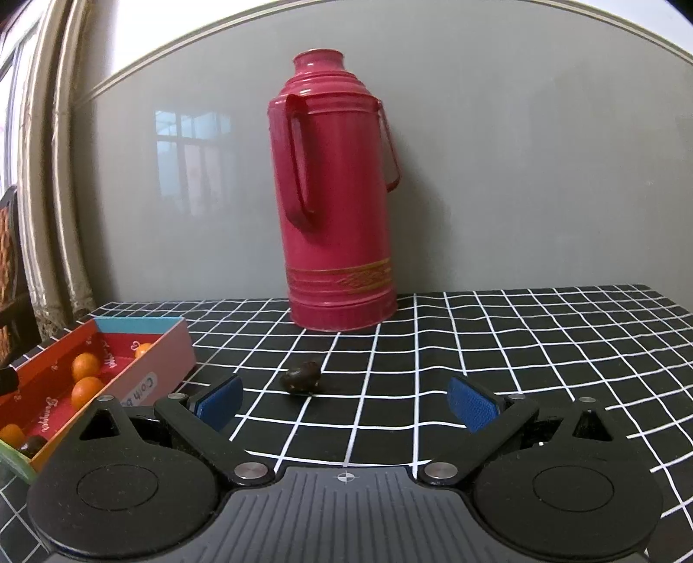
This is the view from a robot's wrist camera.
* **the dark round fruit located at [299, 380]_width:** 0.024 meters
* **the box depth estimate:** 0.260 meters
